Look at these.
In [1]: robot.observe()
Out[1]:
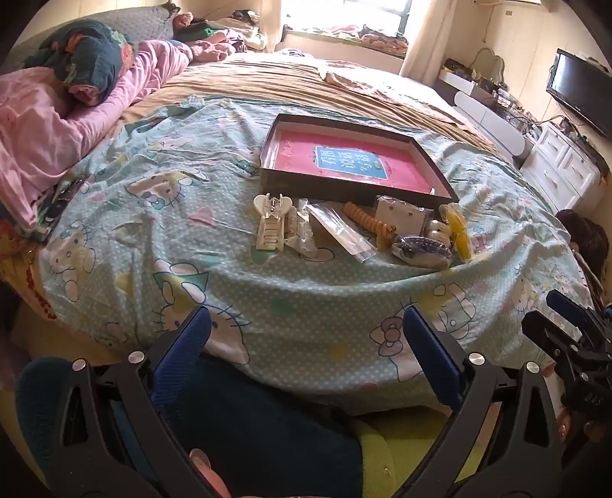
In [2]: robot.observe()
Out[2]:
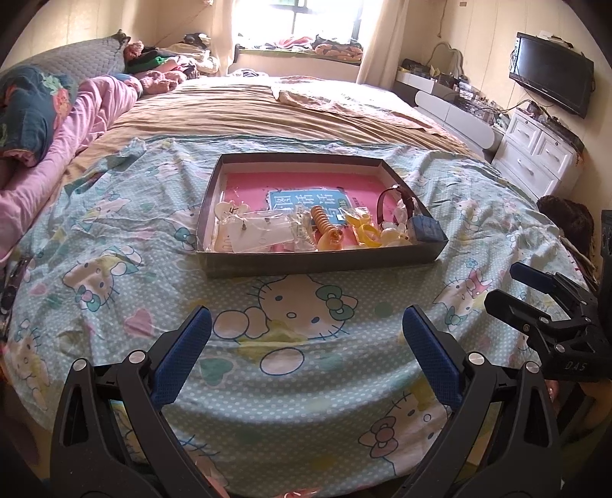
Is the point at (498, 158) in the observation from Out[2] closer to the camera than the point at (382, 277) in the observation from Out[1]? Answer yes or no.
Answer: No.
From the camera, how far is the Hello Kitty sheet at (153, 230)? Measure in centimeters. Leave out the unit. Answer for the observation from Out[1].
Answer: 23.2
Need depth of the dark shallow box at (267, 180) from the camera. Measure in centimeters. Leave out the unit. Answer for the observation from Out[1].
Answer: 29.0
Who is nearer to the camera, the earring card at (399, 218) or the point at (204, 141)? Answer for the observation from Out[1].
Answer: earring card at (399, 218)
